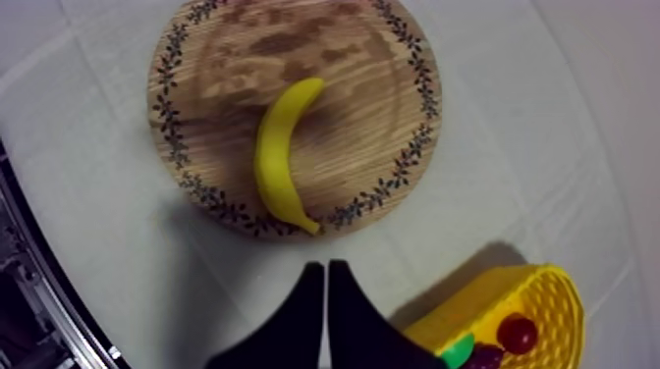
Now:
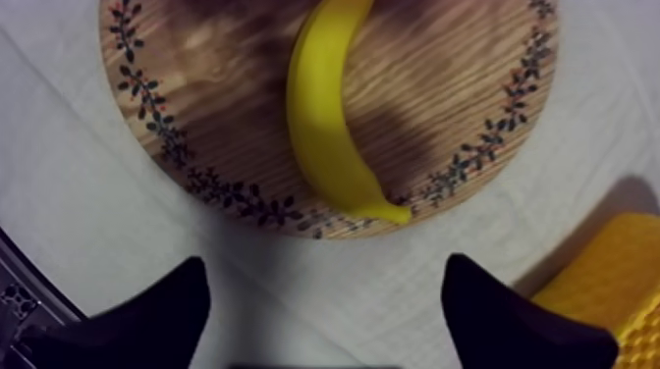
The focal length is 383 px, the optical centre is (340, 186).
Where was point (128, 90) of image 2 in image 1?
[158, 111]
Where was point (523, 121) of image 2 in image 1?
[406, 183]
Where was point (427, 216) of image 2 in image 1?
[331, 235]
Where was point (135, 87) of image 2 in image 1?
[163, 111]
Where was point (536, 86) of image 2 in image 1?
[418, 162]
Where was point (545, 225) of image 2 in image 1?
[423, 265]
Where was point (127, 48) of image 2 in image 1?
[165, 85]
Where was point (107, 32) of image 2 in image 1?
[155, 71]
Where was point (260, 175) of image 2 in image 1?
[228, 185]
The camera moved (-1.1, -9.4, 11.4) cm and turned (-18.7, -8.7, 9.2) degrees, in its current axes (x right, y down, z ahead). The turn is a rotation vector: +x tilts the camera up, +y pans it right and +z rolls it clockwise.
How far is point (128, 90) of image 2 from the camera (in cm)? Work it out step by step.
Match in image 1: (158, 111)
Lens distortion: too large to triangulate
Estimated depth ≈ 20.4 cm
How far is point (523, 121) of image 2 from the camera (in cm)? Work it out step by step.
Match in image 1: (406, 183)
Lens distortion: too large to triangulate
Estimated depth ≈ 23.1 cm
